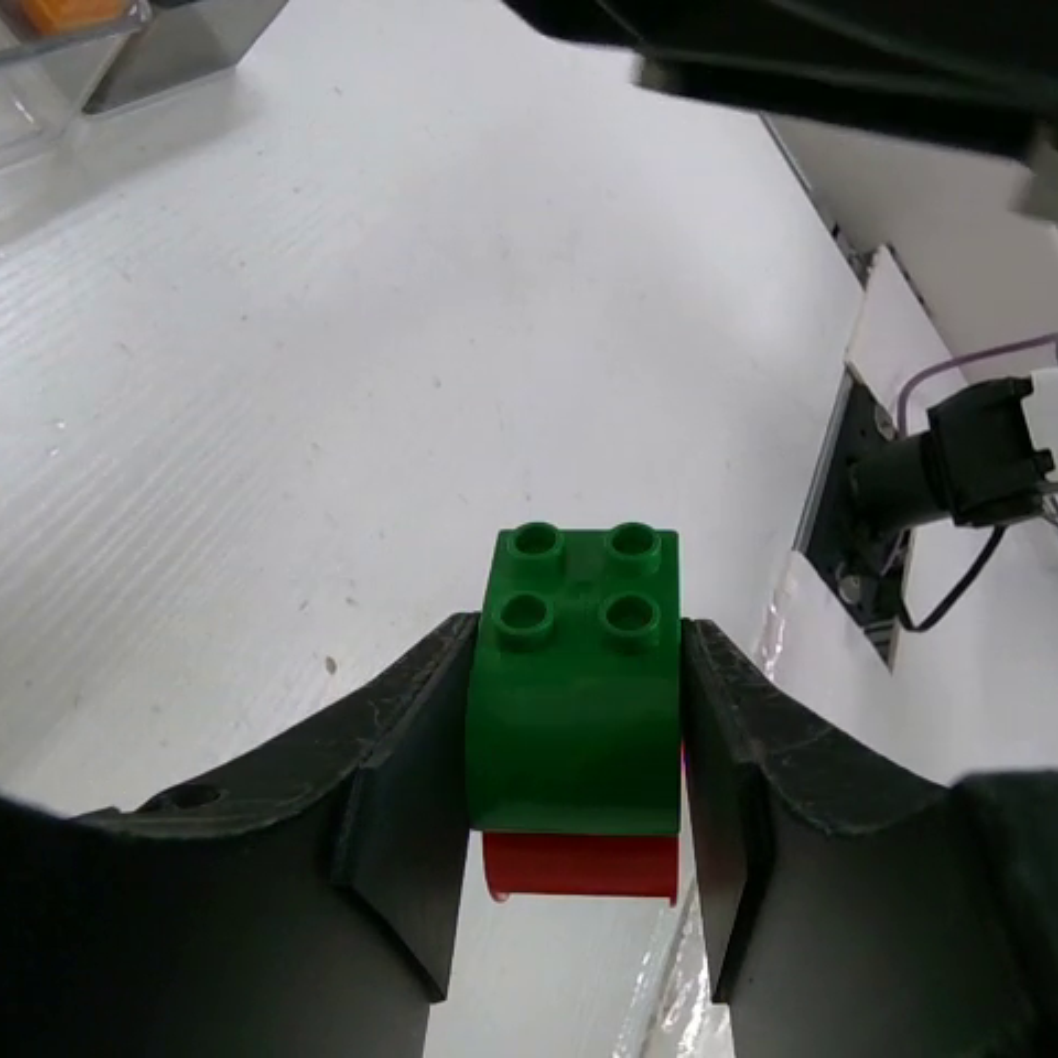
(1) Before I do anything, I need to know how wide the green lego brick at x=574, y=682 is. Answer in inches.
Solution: Approximately 1.2in.
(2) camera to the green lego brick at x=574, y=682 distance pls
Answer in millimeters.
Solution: 126mm, roughly.
